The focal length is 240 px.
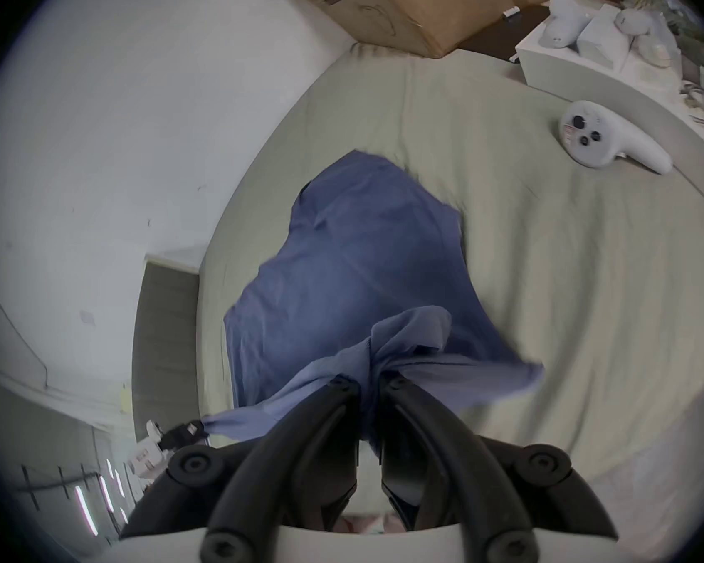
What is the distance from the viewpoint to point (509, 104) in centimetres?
18.7

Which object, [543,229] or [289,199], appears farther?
[289,199]

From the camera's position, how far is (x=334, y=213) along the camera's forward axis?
32.8cm

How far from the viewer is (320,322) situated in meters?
0.314

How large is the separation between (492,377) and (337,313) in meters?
0.194

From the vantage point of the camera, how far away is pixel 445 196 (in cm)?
23.2

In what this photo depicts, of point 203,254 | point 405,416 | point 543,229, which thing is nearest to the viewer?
point 405,416

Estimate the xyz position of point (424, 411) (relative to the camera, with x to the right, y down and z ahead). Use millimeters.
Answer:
(23, 43, 67)

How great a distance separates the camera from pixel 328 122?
1.545 ft

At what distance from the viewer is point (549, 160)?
15.5 cm

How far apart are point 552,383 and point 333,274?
27.5 centimetres

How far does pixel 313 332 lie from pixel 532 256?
0.278 meters

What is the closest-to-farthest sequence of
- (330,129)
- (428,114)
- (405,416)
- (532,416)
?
(405,416) < (532,416) < (428,114) < (330,129)

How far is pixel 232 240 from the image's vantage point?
2.458 ft

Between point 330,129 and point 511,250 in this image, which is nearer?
point 511,250

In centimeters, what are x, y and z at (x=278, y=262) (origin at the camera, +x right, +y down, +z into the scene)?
(-13.7, -3.4, 42.5)

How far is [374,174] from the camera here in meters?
0.299

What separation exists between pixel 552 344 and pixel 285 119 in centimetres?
102.5

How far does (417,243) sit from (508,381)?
0.508 feet

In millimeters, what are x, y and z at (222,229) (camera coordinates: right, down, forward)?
(-587, -227, 948)

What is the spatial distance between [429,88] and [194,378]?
138.9 centimetres

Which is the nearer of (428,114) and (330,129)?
(428,114)

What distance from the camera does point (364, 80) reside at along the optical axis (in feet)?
1.398
